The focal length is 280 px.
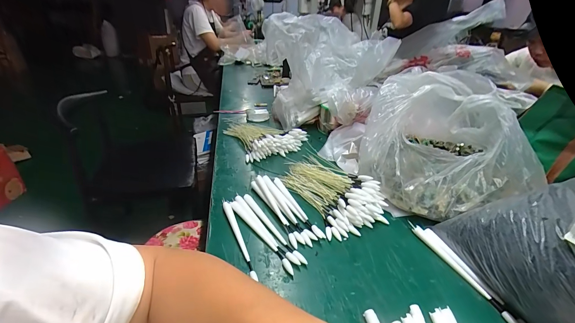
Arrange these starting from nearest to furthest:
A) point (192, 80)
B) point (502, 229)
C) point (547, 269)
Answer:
point (547, 269), point (502, 229), point (192, 80)

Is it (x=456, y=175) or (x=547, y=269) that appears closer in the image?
(x=547, y=269)

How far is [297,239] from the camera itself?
391 millimetres

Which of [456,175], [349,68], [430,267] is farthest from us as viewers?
[349,68]

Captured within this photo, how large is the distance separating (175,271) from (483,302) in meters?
0.34

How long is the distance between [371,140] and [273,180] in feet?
0.61

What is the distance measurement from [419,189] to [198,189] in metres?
1.36

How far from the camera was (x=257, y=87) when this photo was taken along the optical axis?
111.6 centimetres

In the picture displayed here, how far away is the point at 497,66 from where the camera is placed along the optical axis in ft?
2.77

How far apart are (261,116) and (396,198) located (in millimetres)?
448

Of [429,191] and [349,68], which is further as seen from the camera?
[349,68]

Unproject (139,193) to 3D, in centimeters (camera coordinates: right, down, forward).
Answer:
(-73.2, 15.8, 139.4)

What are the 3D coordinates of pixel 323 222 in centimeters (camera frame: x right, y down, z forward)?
(5.4, 9.2, 42.3)

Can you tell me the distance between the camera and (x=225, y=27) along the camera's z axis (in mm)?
1997

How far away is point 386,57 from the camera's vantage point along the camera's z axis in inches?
30.29

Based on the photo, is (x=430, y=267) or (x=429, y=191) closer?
(x=430, y=267)

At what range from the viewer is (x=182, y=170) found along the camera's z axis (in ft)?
4.18

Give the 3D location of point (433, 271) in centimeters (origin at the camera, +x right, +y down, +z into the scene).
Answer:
(18.6, 14.0, 35.9)

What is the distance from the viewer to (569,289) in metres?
0.24

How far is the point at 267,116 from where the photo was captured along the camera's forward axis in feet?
2.60

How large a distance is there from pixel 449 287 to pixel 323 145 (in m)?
0.38

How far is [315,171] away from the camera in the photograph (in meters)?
0.53

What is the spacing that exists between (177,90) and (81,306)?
200.8cm
